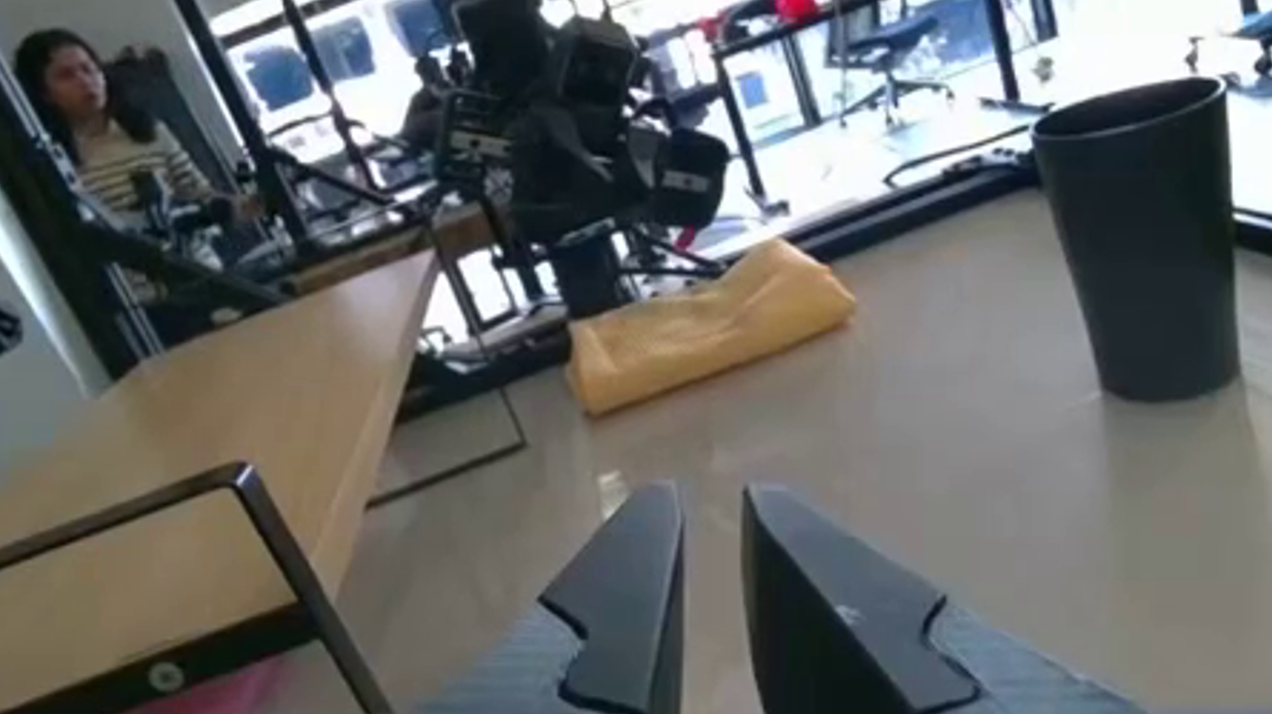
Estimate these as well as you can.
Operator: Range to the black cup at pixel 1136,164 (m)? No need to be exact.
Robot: 0.37m
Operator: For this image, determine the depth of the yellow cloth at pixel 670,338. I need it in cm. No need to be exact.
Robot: 65cm
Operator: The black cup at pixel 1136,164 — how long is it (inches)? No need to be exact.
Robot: 6in
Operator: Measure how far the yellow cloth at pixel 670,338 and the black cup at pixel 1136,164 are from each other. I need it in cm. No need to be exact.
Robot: 34cm
